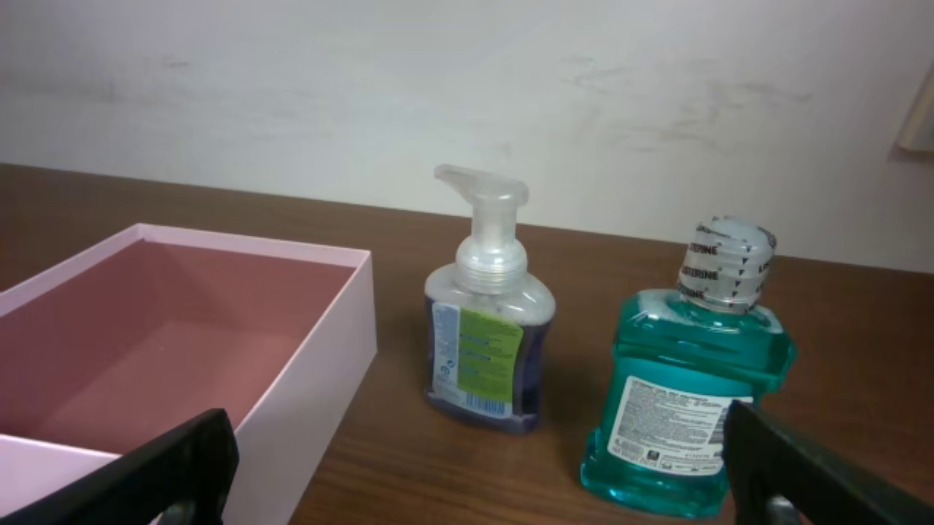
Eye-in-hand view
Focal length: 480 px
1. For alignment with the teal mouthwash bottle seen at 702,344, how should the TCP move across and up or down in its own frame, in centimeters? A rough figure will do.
Move 11 cm right and 5 cm down.
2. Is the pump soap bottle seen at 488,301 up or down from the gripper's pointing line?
It's down in the gripper's frame.
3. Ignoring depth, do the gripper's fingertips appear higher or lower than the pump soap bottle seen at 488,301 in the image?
In the image, the gripper's fingertips appear lower than the pump soap bottle seen at 488,301.
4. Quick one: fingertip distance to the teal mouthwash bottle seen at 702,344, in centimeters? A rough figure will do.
I'd put it at 16 cm.
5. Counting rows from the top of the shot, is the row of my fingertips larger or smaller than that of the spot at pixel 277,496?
The row number is smaller for the fingertips.
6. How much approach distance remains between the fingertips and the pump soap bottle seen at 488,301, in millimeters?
164 mm ahead.
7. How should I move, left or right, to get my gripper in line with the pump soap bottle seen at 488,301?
Right for the pump soap bottle seen at 488,301.
